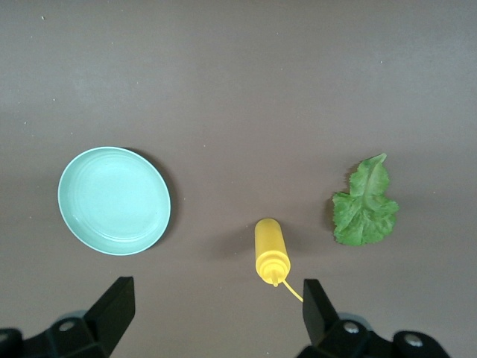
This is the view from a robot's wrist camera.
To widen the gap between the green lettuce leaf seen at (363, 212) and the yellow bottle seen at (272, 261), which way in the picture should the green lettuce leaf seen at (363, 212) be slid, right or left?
Right.
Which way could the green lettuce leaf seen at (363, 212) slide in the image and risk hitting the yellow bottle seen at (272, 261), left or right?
Left.
